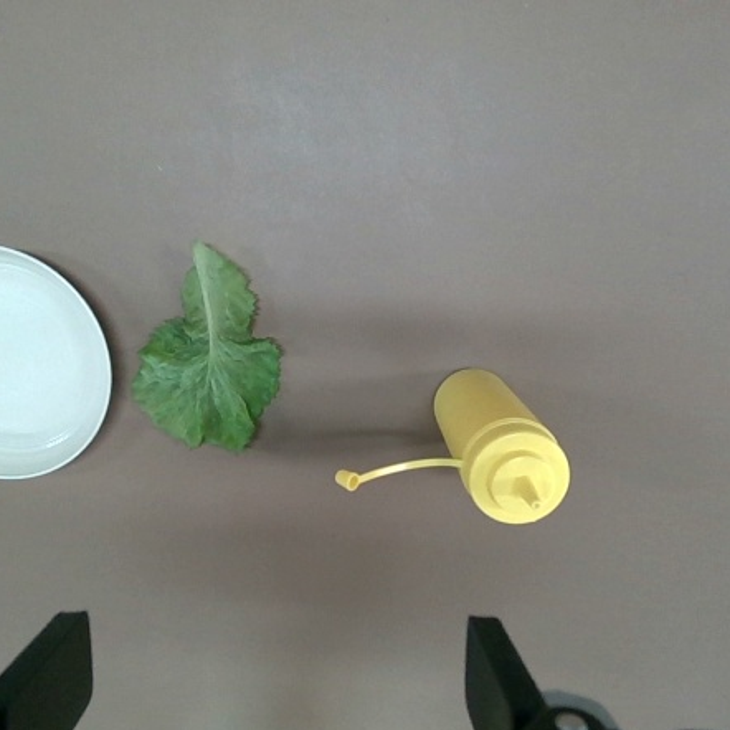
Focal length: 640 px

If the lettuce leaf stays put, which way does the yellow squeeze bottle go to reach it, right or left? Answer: left
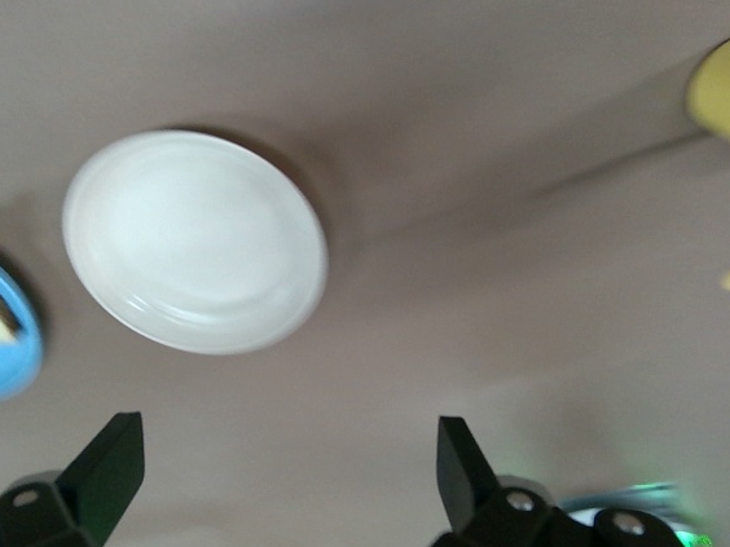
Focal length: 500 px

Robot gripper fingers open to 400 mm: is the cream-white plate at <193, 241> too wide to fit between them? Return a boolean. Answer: false
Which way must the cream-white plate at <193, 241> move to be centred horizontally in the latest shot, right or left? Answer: right
